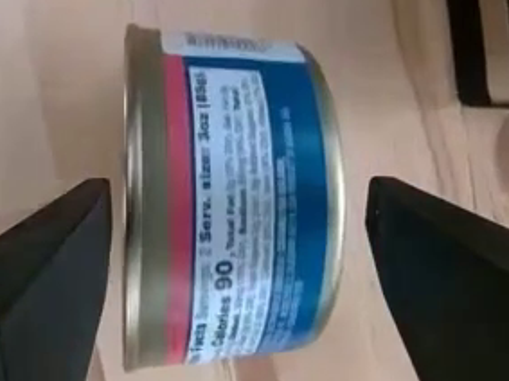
how far away is the blue-labelled tin near column 232, row 194 from the camera in this shot
[centimeters] Answer in JSON.
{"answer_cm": 11.2}
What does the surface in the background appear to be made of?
It appears to be made of light-coloured wood.
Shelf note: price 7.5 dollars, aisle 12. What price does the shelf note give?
7.5 dollars
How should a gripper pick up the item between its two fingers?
Grip both sides firmly and evenly
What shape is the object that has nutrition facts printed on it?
A short cylinder
Estimate the actual length of the blue-labelled tin near column 232, row 194. [centimeters] Answer in JSON.
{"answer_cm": 7.0}
Before I do anything, I need to know how wide the blue-labelled tin near column 232, row 194 is. [centimeters] Answer in JSON.
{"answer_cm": 4.3}
